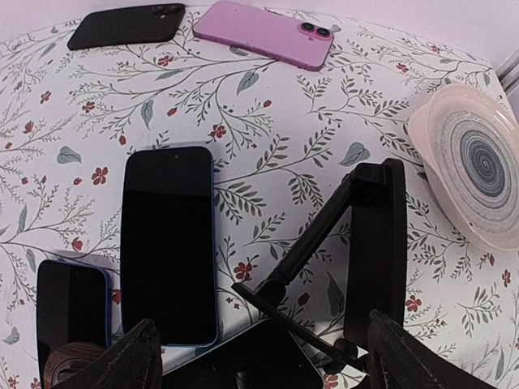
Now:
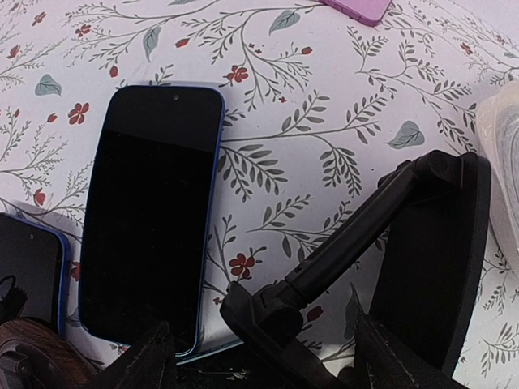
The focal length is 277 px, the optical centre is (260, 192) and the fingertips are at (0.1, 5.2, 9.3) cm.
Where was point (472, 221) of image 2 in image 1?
[391, 206]
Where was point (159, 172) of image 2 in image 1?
[173, 213]
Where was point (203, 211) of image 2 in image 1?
[209, 235]
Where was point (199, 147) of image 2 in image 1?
[199, 193]
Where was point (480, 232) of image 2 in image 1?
[399, 214]
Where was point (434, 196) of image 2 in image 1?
[369, 195]
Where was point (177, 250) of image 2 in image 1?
[194, 266]
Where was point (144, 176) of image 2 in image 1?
[162, 217]
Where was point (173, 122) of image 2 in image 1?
[177, 176]
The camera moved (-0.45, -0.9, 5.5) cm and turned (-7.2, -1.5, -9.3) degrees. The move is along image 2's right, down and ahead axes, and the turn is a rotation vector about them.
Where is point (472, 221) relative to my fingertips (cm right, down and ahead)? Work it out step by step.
Match in image 1: (391, 206)
Lens distortion: too large to triangulate
Estimated depth ≈ 8.1 cm
Right of the camera ≈ 7.8 cm
Down from the camera ≈ 1.1 cm
Offset = (right, down, depth) - fingertips = (7.8, 1.1, 8.1) - (0.1, 5.2, 9.3) = (7.7, -4.1, -1.2) cm
Between the fingers? no
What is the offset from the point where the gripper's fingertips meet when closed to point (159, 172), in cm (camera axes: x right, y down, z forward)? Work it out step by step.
Match in image 1: (173, 213)
Lens distortion: small
With the camera's turn undone = (173, 213) rotated by (7.2, 1.5, 9.3) degrees = (181, 165)
Disparity in x = 181 - 159 = 22 px
Pixels from centre = 181 - 260 = -79 px
Depth = (focal length * move right - pixels from centre * move ahead) / disparity = (277 * (-0.45) - (-79) * 5.5) / 22 = (-124.65 - (-434.5)) / 22 = 309.85 / 22 = 14.1 cm
Right of the camera ≈ -5.4 cm
Down from the camera ≈ -1.1 cm
Offset = (right, down, depth) - fingertips = (-5.4, -1.1, 14.1) - (0.1, 5.2, 9.3) = (-5.5, -6.3, 4.8) cm
Between the fingers? no
